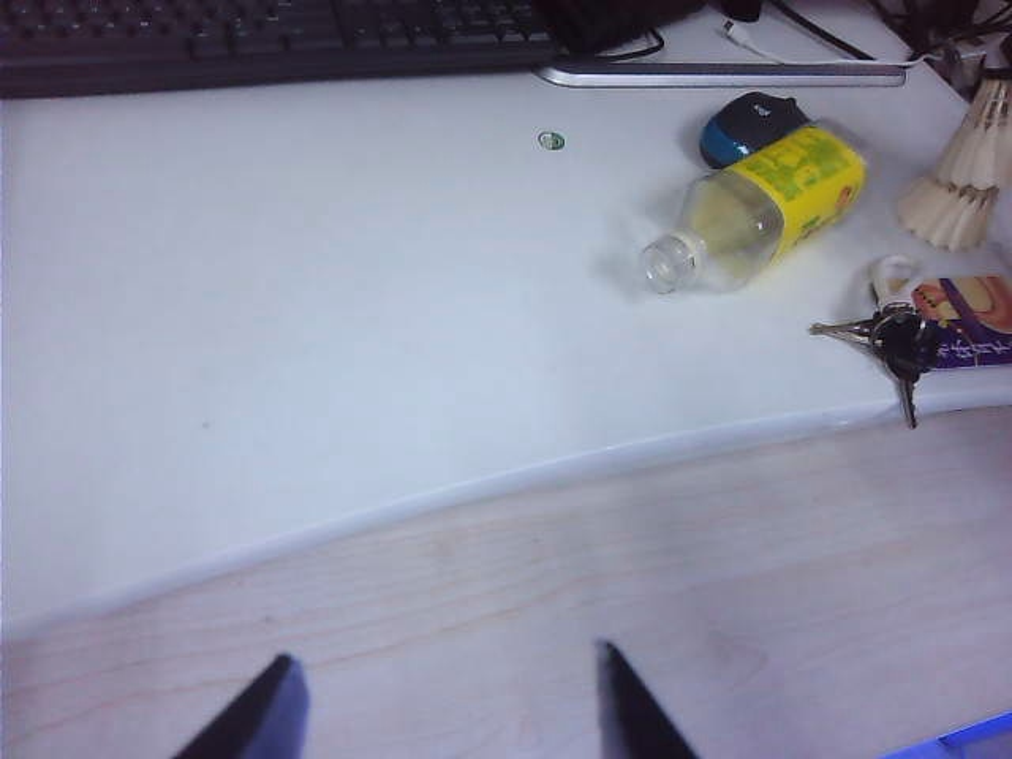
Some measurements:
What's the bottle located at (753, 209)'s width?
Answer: Looks like 5.6cm.
